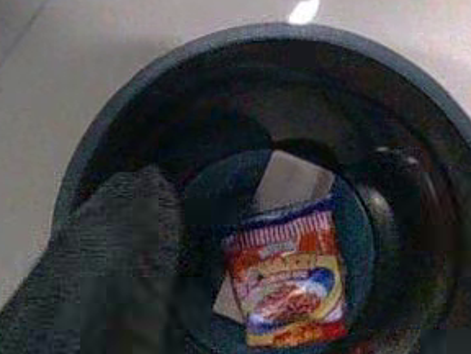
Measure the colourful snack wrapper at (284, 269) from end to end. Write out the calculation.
Actual size ≈ 12.1 cm
Opposite edges: (275, 212), (298, 345)
Size in pixels = √((298 - 275)² + (345 - 212)²) = 135 px
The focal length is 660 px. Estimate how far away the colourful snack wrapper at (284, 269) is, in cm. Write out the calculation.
Distance from the camera = focal length × actual size / size in pixels = 660 × 12.1 / 135 = 59.2 cm
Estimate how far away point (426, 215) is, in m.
0.490
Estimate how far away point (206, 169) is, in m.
0.617
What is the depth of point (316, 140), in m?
0.588
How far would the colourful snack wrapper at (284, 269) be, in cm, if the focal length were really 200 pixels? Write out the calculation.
Distance from the camera = focal length × actual size / size in pixels = 200 × 12.1 / 135 = 17.9 cm
